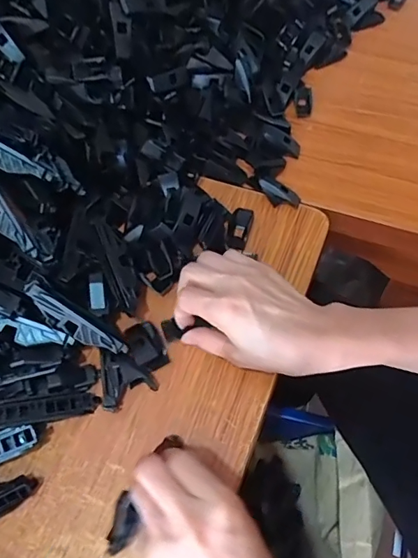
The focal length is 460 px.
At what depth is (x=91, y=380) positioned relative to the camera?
35.3 centimetres

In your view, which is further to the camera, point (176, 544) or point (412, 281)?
point (412, 281)

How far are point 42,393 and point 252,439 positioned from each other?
0.516 feet

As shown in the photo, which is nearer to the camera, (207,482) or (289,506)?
(207,482)

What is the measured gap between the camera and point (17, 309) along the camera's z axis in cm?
33.0

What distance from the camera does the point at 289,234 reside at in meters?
0.41

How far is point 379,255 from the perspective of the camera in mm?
483

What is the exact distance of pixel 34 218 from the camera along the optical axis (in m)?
0.37

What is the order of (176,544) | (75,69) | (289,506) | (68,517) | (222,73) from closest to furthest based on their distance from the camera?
1. (176,544)
2. (68,517)
3. (75,69)
4. (222,73)
5. (289,506)

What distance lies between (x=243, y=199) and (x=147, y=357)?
18.3 centimetres

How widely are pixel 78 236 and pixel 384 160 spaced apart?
0.29 m

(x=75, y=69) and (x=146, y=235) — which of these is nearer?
(x=146, y=235)

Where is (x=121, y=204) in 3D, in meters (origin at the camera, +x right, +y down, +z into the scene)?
(-0.079, -0.067, 0.432)

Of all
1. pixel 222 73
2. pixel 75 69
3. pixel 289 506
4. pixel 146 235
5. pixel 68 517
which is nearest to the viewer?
pixel 68 517

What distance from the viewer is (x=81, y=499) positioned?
0.32 meters

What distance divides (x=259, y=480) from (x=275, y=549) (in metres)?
0.10

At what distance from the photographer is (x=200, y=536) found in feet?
0.78

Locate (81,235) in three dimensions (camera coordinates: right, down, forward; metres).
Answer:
(-0.100, -0.034, 0.377)

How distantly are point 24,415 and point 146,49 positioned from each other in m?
0.33

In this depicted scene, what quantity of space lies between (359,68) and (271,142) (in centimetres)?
15.8

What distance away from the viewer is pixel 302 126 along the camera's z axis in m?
0.48

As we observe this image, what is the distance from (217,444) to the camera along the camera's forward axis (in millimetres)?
327

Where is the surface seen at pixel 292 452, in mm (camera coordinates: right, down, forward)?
(133, 276, 696)
